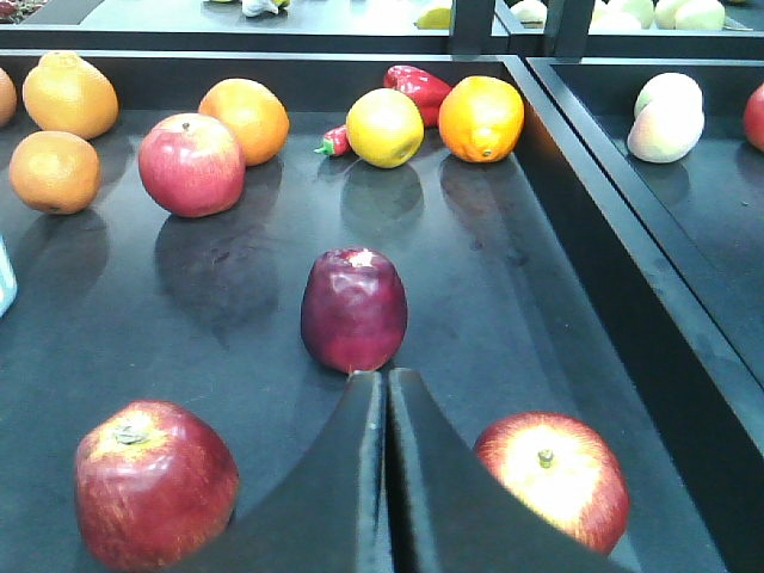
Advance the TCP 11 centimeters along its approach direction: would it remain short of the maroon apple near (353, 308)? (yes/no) Yes.
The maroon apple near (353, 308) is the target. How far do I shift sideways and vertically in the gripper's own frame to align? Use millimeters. Left by 15 millimeters and down by 89 millimeters.
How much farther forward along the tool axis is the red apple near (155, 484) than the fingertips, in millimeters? About 115 millimeters.
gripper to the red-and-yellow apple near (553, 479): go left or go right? Right.
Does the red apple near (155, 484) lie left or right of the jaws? Left.
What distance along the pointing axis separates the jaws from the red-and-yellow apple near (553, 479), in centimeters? About 11.9 centimeters.
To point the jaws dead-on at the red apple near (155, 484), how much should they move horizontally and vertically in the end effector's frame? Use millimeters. Left by 100 millimeters and down by 117 millimeters.
